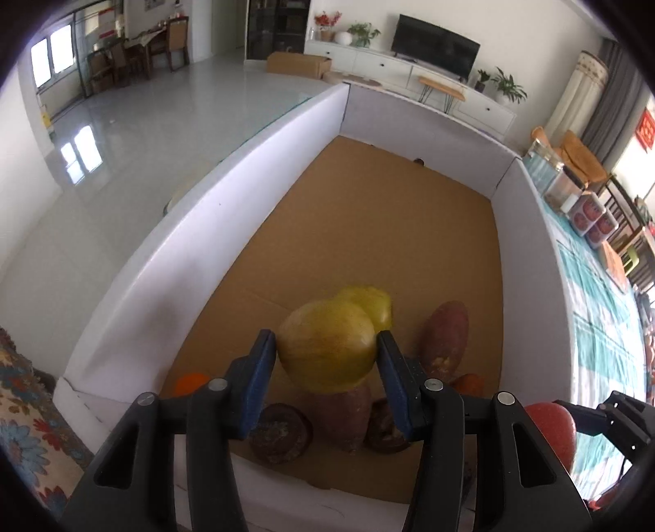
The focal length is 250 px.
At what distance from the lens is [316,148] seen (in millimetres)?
305

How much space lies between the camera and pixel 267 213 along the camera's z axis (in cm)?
24.7

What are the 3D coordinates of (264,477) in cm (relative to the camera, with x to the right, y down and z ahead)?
(-4.1, 14.4, 12.9)

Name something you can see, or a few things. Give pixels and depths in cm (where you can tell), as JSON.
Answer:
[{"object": "white-walled box", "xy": [213, 197], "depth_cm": 14.5}, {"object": "dark round fruit", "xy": [281, 436], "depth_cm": 12.9}, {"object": "larger sweet potato", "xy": [446, 340], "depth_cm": 16.4}, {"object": "yellow-green fruit", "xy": [328, 348], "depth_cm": 9.6}, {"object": "small reddish fruit", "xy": [469, 385]}]

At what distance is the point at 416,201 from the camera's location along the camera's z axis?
30.4cm

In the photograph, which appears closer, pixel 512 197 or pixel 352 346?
pixel 352 346

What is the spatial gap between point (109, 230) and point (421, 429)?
1.37 m

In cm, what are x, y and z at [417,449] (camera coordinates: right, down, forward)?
(7.4, 14.1, 15.3)

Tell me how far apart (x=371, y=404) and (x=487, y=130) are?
2914 mm

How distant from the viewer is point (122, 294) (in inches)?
3.84

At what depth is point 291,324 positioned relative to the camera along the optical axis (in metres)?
0.11

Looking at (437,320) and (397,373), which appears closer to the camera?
(397,373)

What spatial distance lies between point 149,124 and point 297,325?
2233 millimetres

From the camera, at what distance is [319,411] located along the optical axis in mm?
148

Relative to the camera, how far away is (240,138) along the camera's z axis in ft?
4.37

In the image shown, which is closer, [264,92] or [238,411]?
[238,411]

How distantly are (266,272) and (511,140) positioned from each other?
3009mm

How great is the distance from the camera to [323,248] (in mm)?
242
